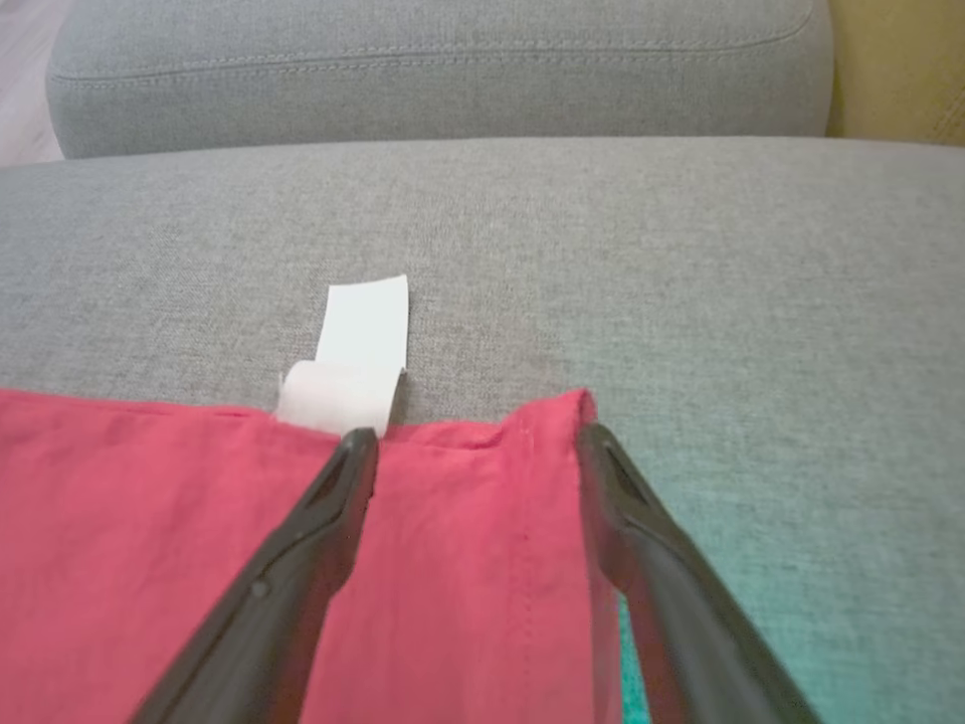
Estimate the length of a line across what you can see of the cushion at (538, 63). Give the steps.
Real span ~ 50.5 cm
Endpoints: (48, 79), (830, 55)
Apparent span = sqrt((830 - 48)**2 + (79 - 55)**2) = 782 px
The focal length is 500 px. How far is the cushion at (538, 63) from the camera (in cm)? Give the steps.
Distance = focal length * real span / apparent span = 500 * 50.5 / 782 = 32.3 cm
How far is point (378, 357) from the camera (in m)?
0.14
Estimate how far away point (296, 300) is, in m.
0.15
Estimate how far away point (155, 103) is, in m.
0.31
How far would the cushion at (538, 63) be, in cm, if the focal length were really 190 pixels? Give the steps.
Distance = focal length * real span / apparent span = 190 * 50.5 / 782 = 12.3 cm
